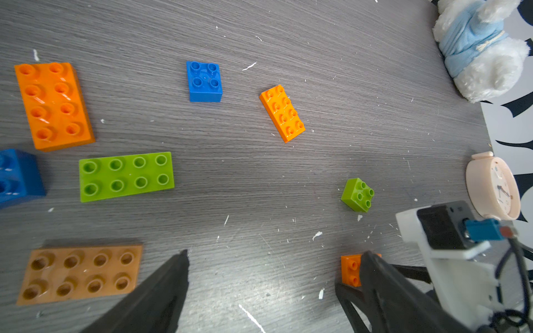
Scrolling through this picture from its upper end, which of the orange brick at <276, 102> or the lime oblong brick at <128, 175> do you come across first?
the orange brick

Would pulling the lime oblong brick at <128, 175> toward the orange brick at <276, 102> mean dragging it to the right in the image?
yes

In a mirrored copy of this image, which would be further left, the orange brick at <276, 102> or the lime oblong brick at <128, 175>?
the orange brick

